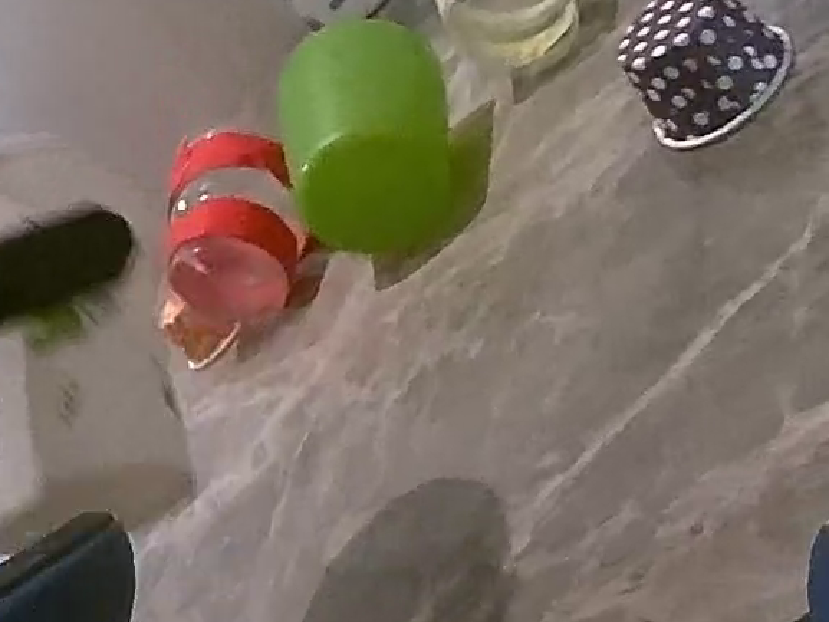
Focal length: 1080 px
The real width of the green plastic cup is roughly 2.4 inches.
